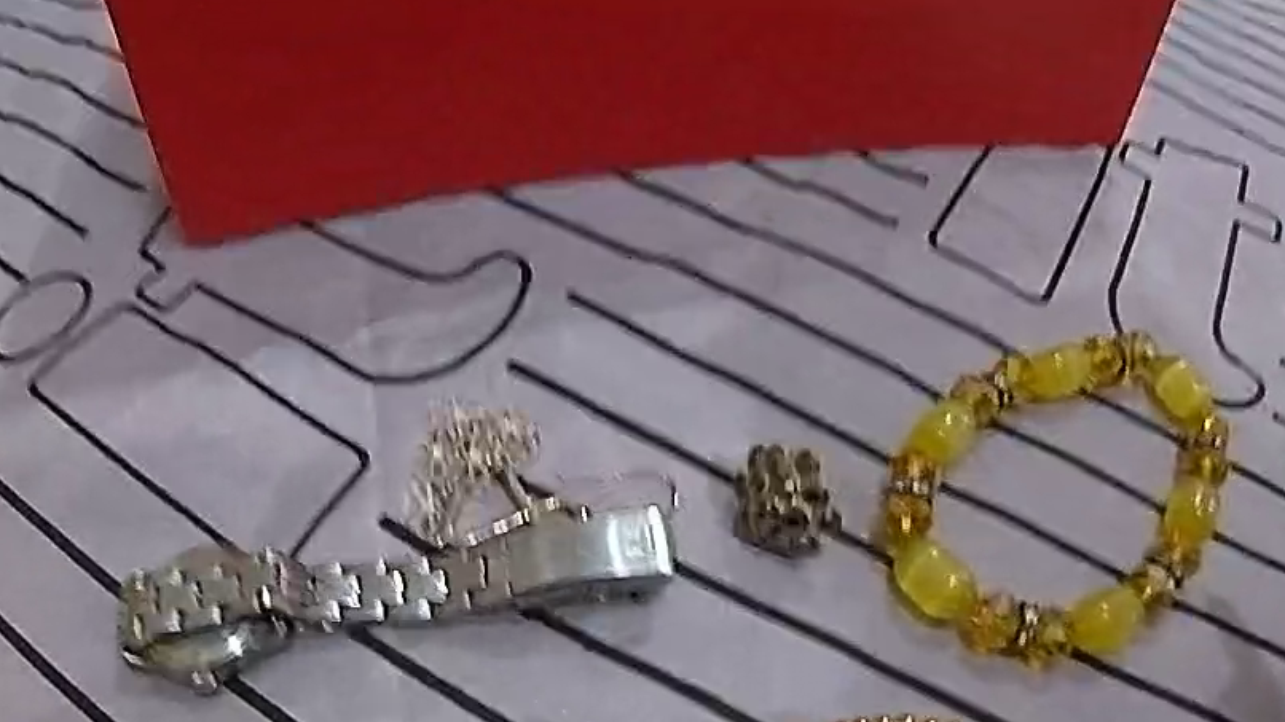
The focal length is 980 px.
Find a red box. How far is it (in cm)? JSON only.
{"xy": [649, 40], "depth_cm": 17.5}
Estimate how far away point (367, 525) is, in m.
0.152
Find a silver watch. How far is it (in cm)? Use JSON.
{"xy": [378, 582], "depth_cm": 14.4}
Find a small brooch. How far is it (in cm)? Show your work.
Position in the image: (785, 502)
Edge pixels: (786, 445), (786, 558)
Span in the image = 558 − 445 = 113 px
True span ≈ 1.8 cm
Distance from the camera = focal length × true span ÷ span in the image = 980 × 1.8 ÷ 113 = 15.6 cm
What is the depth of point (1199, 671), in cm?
15.4
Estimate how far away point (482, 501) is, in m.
0.156
